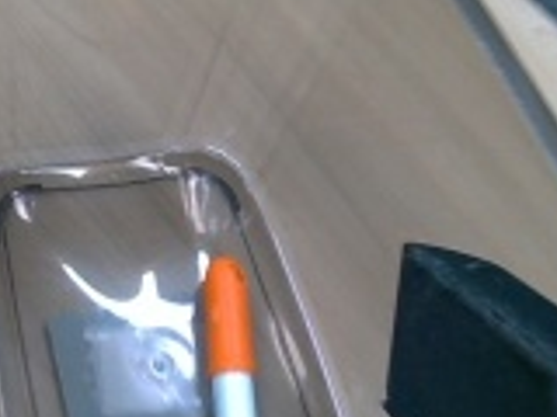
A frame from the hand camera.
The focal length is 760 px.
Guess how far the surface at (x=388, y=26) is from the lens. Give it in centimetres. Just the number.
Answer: 25.7
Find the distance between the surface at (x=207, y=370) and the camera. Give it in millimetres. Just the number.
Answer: 283
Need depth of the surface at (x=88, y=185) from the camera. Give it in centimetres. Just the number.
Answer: 30.7
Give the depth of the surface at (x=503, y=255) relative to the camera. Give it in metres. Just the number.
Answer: 0.230
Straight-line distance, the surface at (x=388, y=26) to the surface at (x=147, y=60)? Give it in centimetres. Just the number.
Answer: 8.9
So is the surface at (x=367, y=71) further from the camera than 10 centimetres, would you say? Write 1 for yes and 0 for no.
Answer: 1
